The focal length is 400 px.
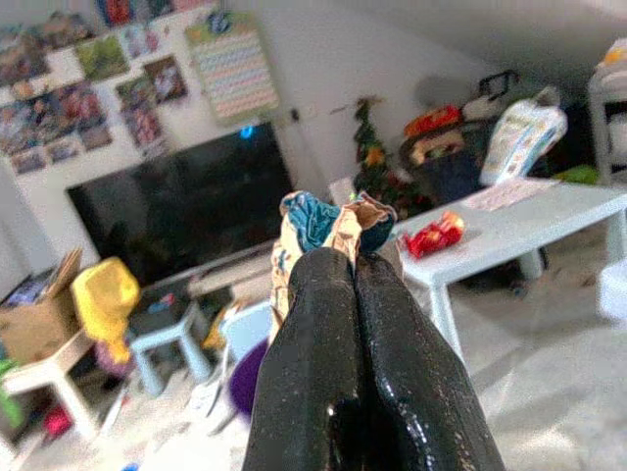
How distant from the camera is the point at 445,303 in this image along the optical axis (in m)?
1.130

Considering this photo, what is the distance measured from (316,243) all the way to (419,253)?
112.2cm

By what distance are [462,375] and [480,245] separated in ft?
3.925

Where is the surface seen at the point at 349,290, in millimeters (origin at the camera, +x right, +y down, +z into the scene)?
(6, 10, 76)

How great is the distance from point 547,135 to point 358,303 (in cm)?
184.5

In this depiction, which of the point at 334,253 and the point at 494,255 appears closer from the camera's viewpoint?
the point at 334,253

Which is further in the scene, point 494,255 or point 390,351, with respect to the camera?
point 494,255

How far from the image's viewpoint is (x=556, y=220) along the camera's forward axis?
1.200m

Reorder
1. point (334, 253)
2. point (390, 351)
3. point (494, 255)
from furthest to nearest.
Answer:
1. point (494, 255)
2. point (334, 253)
3. point (390, 351)

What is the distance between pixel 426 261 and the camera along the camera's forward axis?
1173 mm

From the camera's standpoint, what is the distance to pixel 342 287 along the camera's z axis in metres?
0.075

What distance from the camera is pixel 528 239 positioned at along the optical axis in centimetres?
114.1

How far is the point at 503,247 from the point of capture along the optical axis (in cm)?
111.4

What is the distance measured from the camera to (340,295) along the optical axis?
0.073 meters

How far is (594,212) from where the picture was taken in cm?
120.1

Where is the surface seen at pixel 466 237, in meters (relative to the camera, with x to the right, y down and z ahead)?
(0.463, 0.007, 1.245)
